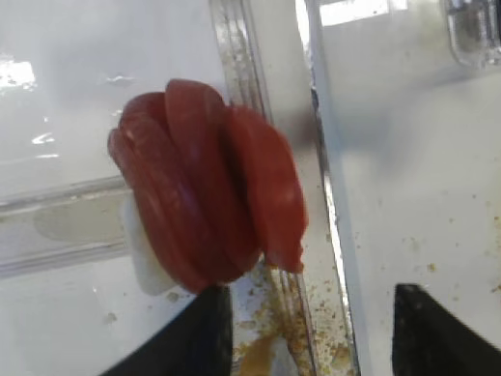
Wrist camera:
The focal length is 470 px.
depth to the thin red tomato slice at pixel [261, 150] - 14.7 cm
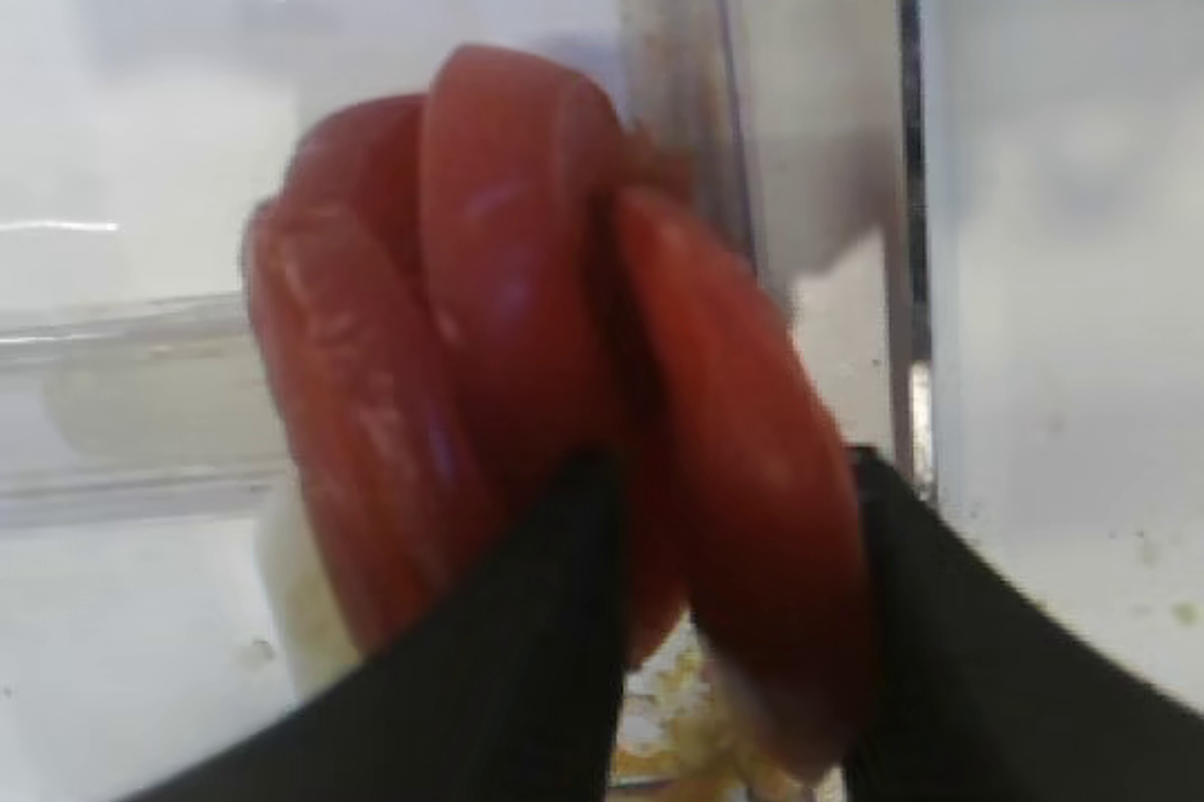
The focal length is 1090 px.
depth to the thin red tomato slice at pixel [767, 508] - 9.6 cm
